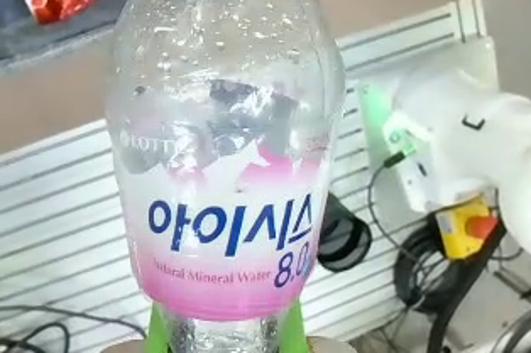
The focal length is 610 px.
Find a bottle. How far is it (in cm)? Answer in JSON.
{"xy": [227, 88], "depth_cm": 9.8}
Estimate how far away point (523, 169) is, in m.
0.524
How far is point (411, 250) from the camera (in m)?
0.903
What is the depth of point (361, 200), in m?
0.863
